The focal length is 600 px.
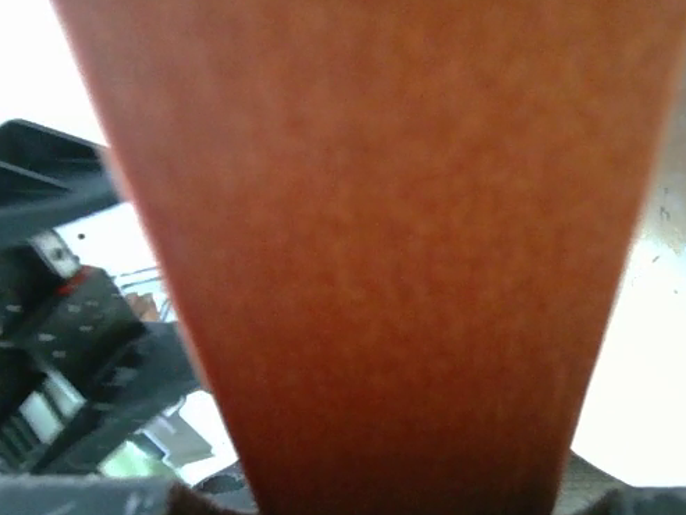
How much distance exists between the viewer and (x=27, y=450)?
27.9 centimetres

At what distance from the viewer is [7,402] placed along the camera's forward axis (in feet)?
0.904

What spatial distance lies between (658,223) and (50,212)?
206mm

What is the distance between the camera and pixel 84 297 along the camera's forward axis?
293mm

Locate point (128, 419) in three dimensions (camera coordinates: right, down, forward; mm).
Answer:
(-93, 72, 280)

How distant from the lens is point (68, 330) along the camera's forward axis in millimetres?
286

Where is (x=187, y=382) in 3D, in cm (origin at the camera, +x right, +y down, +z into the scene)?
(-7.0, 5.7, 28.6)

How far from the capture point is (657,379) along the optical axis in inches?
8.17

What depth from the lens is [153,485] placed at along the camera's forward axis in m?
0.036

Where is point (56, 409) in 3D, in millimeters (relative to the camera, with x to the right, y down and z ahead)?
(-129, 70, 292)

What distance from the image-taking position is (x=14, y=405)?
27.8 cm

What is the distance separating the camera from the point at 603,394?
0.251 m

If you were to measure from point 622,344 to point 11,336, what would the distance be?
252mm

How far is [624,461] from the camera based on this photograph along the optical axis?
24.5cm
